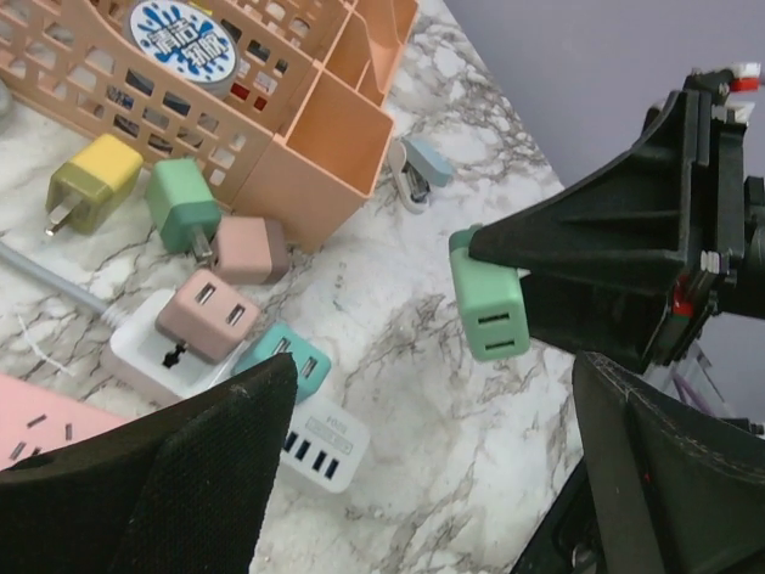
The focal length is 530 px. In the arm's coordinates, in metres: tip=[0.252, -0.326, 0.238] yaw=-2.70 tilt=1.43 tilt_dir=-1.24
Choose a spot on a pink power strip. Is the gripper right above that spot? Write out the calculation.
Pink power strip: pixel (9, 420)
Spot straight below the gripper: (204, 484)
Error right in the picture ≈ -0.096 m
Error up in the picture ≈ 0.013 m
Picture right, in the arm's axes = (cos(yaw), sin(yaw)) = (cos(-2.70), sin(-2.70)) = (-0.904, -0.427)
Picture up, in the arm's axes = (-sin(yaw), cos(yaw)) = (0.427, -0.904)
Move = error right × picture right + error up × picture up = -0.096 × (-0.904, -0.427) + 0.013 × (0.427, -0.904) = (0.092, 0.029) m
New position = tip + move = (0.252, -0.326) + (0.092, 0.029) = (0.344, -0.297) m
Distance to move = √(0.092² + 0.029²) = 0.096 m
Lined up (within 0.02 m)? 0.096 ≥ 0.02, so no
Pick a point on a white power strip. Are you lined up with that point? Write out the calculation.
White power strip: pixel (327, 437)
Spot straight below the gripper: (204, 484)
Error right in the picture ≈ 0.059 m
Error up in the picture ≈ 0.031 m
Picture right, in the arm's axes = (cos(yaw), sin(yaw)) = (cos(-2.70), sin(-2.70)) = (-0.904, -0.427)
Picture up, in the arm's axes = (-sin(yaw), cos(yaw)) = (0.427, -0.904)
Move = error right × picture right + error up × picture up = 0.059 × (-0.904, -0.427) + 0.031 × (0.427, -0.904) = (-0.040, -0.053) m
New position = tip + move = (0.252, -0.326) + (-0.040, -0.053) = (0.212, -0.379) m
Distance to move = √((-0.040)² + (-0.053)²) = 0.066 m
Lined up (within 0.02 m)? 0.066 ≥ 0.02, so no
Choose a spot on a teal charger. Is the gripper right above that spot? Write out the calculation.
Teal charger: pixel (281, 341)
Spot straight below the gripper: (204, 484)
Error right in the picture ≈ 0.005 m
Error up in the picture ≈ 0.064 m
Picture right, in the arm's axes = (cos(yaw), sin(yaw)) = (cos(-2.70), sin(-2.70)) = (-0.904, -0.427)
Picture up, in the arm's axes = (-sin(yaw), cos(yaw)) = (0.427, -0.904)
Move = error right × picture right + error up × picture up = 0.005 × (-0.904, -0.427) + 0.064 × (0.427, -0.904) = (0.023, -0.060) m
New position = tip + move = (0.252, -0.326) + (0.023, -0.060) = (0.275, -0.386) m
Distance to move = √(0.023² + (-0.060)²) = 0.064 m
Lined up (within 0.02 m)? 0.064 ≥ 0.02, so no
